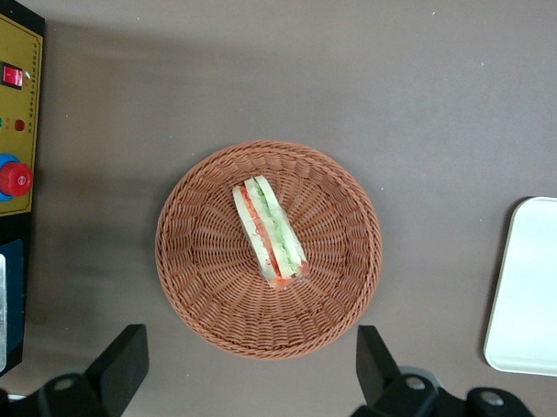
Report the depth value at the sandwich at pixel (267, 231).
16.8 in.
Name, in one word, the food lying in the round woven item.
Sandwich
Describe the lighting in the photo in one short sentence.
The lighting is soft and fairly even, with gentle shadows on the grey surface.
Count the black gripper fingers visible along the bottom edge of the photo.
Two fingers
